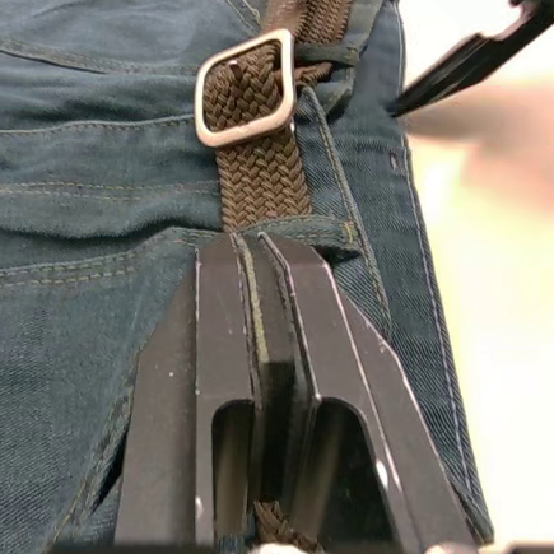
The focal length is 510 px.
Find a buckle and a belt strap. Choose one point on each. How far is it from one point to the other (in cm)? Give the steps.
Buckle: pixel (261, 126), depth ≈ 20.1 cm
Belt strap: pixel (261, 175), depth ≈ 19.9 cm
Gap across the image ≈ 1.9 cm
Depth gap = 20.1 - 19.9 = 0.2 cm
Total distance = √(gap across the image² + depth gap²) = √(1.9² + 0.2²) = 1.9 cm
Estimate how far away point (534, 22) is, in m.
0.215
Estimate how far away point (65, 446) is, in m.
0.151
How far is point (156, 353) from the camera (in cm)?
6.4
